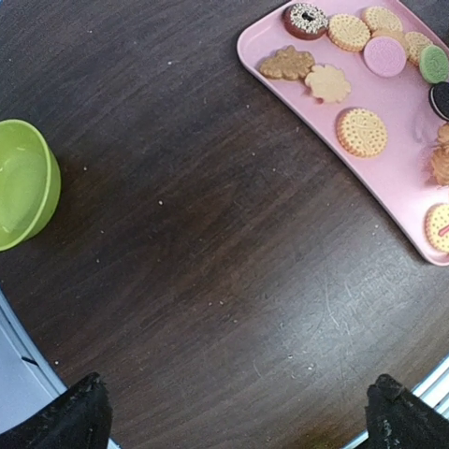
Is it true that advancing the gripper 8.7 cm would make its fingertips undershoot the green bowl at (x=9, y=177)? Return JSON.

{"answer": true}

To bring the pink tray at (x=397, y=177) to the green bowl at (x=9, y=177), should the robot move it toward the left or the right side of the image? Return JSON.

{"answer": "left"}

